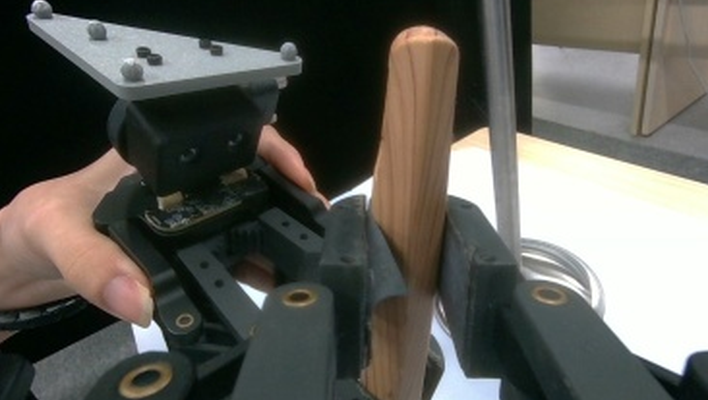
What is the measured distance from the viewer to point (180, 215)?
0.16 meters

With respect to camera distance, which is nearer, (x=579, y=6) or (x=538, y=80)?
(x=579, y=6)

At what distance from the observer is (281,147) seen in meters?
0.19

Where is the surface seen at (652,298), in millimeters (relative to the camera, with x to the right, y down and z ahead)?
(246, 81, 338)

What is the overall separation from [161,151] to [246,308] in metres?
0.06

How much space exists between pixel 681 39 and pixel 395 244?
1824 mm

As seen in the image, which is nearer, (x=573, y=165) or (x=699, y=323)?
(x=699, y=323)

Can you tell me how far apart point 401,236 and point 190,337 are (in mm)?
75

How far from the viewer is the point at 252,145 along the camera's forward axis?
0.18 meters

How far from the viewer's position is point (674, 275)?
0.35 m

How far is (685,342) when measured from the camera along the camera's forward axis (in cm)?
30.3

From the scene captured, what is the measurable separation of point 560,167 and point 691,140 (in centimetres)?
148.4

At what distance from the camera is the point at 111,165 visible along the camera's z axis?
180mm

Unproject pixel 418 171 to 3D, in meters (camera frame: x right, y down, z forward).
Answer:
(0.013, -0.006, 0.085)

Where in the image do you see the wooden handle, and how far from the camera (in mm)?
[418, 192], 86 mm

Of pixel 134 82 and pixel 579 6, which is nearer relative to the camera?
pixel 134 82

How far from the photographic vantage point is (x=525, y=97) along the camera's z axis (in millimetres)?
1385

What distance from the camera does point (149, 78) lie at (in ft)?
0.44
